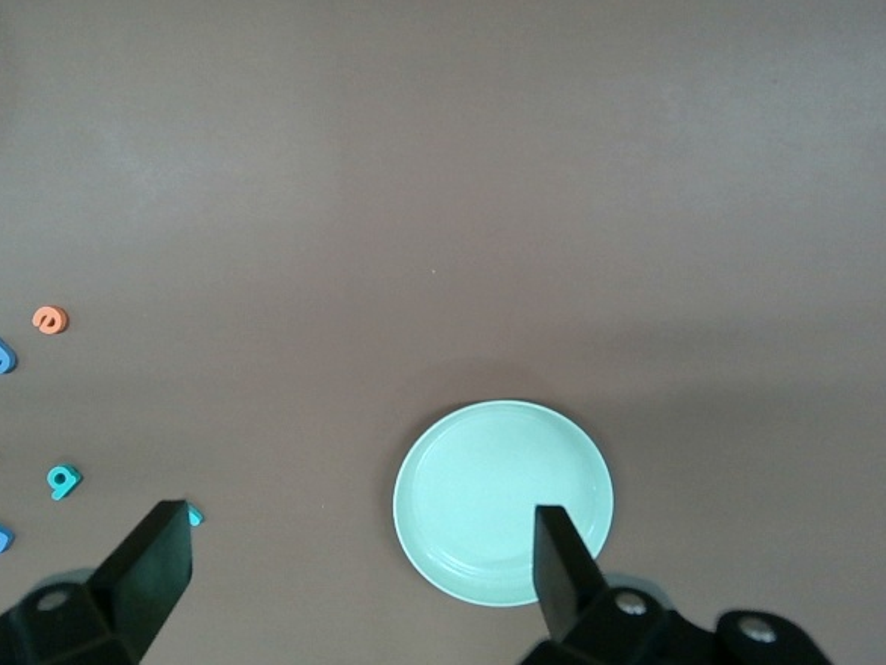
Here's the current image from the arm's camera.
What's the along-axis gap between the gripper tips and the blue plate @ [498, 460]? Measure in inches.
14.4 inches

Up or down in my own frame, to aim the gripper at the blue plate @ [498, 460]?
down

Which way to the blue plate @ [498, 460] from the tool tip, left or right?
right

